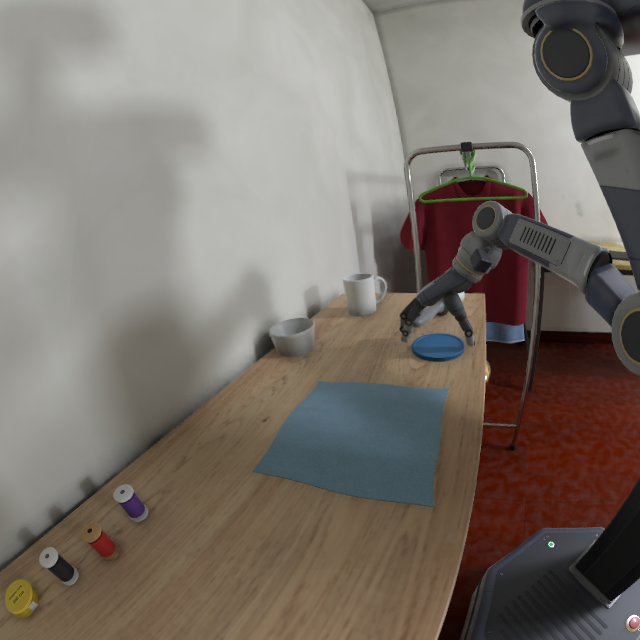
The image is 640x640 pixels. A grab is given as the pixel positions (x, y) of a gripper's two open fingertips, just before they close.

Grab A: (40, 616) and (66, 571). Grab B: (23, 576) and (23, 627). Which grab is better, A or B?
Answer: B

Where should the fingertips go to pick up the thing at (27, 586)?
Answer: [[12, 621], [36, 578]]

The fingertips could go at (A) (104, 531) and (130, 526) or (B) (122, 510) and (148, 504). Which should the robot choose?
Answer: B

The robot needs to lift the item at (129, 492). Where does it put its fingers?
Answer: [[120, 519], [149, 497]]

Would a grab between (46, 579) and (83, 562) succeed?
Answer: Yes

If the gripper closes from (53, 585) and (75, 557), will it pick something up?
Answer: Yes

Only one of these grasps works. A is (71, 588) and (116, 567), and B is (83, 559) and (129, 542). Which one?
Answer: B

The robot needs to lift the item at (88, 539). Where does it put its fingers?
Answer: [[91, 559], [118, 533]]

